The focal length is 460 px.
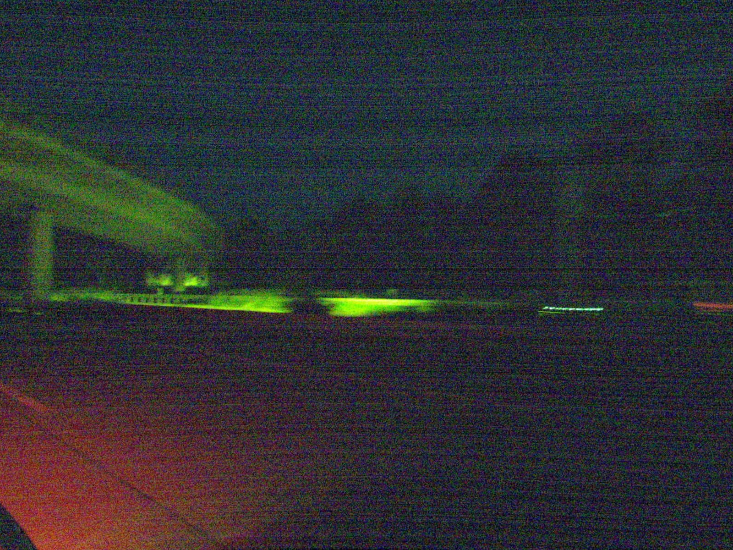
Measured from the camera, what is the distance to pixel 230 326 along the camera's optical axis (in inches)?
411

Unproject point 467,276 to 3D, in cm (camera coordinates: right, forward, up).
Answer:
(1281, 5895, -13)

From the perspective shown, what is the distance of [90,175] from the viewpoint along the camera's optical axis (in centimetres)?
2086

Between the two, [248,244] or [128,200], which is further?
[248,244]

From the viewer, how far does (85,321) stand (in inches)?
568

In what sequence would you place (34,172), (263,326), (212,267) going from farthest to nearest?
(212,267)
(34,172)
(263,326)

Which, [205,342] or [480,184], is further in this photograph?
[480,184]

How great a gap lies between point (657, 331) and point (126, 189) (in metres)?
24.8

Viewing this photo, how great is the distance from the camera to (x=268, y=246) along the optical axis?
62.7 meters

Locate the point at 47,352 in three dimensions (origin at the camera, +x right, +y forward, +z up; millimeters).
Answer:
(-6769, 9427, -1592)

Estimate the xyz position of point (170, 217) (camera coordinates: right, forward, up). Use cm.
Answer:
(-1362, 3111, 390)

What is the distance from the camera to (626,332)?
5979 mm

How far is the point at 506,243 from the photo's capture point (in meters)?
59.1

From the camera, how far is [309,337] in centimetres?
935

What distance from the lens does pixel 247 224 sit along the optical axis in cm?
7059

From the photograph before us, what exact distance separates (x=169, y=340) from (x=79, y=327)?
209 inches

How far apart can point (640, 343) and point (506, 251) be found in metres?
55.2

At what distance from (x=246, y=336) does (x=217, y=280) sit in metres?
61.3

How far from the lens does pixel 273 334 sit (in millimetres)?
10584

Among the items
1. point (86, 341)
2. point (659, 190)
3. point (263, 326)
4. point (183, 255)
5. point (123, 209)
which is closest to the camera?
point (263, 326)

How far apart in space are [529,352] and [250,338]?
5871mm

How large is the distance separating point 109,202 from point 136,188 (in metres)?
2.32

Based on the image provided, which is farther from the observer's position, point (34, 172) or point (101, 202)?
point (101, 202)
